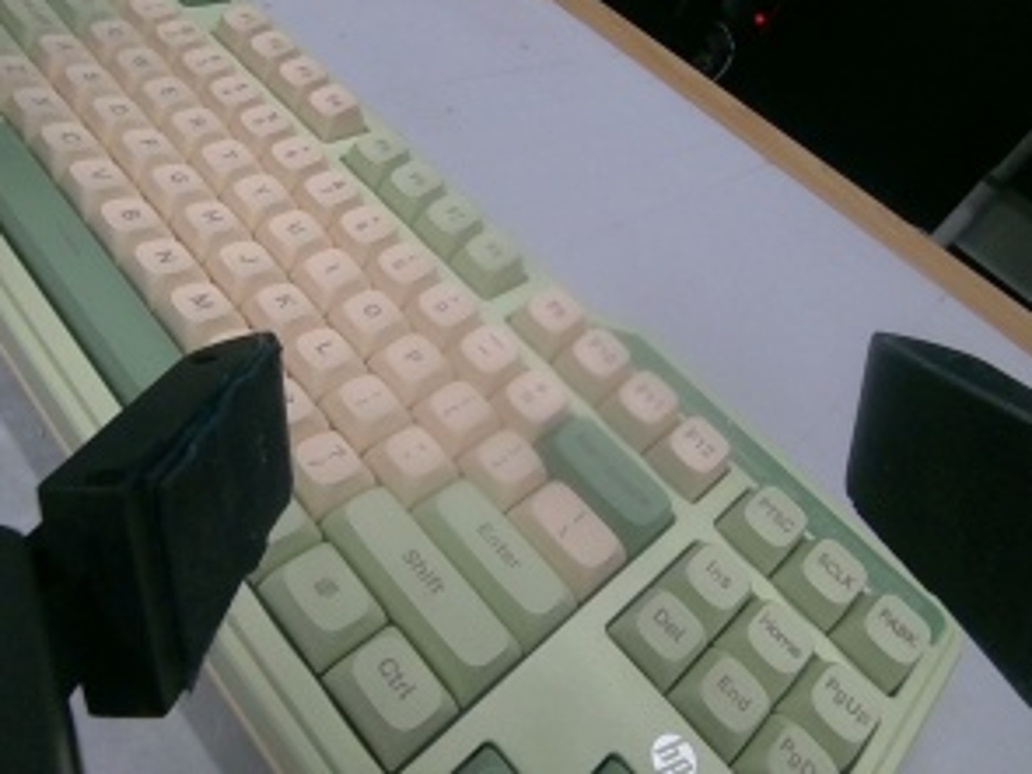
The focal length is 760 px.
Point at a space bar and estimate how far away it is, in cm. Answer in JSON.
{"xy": [120, 337], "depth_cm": 18.3}
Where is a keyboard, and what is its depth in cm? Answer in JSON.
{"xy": [557, 590], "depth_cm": 17.2}
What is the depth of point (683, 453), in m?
0.204
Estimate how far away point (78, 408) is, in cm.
17.7
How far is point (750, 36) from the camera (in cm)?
185.6
